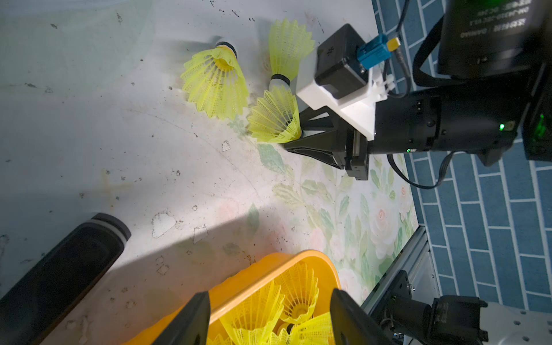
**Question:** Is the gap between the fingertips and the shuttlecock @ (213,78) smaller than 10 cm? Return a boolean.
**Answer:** false

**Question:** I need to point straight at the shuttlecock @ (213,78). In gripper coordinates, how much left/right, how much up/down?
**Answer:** left by 5.9 cm, up by 8.9 cm

